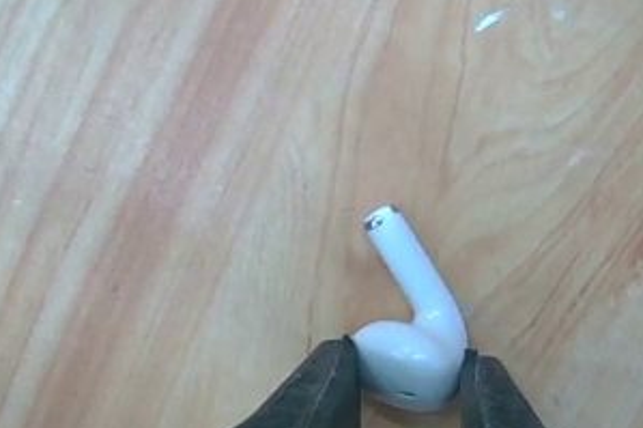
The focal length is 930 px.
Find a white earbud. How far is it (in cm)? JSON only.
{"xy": [413, 349], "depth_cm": 14.5}
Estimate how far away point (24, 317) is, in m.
0.149
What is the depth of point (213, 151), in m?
0.145
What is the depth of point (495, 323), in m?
0.151
